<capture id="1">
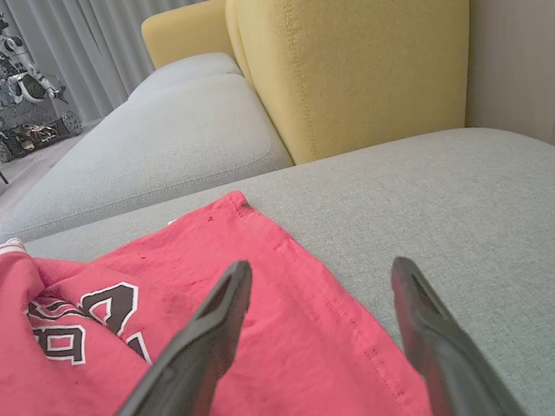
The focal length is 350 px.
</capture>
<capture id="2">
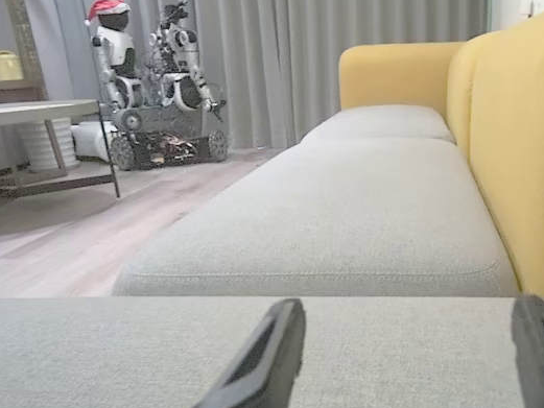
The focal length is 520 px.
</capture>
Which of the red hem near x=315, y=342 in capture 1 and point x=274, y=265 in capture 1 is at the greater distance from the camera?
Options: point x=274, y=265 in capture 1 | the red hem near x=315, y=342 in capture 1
point x=274, y=265 in capture 1

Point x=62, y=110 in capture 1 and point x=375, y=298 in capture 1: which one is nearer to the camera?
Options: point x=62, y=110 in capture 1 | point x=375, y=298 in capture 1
point x=375, y=298 in capture 1

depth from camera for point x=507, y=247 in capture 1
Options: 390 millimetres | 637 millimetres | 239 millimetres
239 millimetres

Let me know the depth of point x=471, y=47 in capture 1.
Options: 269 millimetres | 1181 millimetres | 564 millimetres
564 millimetres

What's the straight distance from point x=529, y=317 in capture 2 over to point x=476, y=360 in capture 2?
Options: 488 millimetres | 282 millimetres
282 millimetres

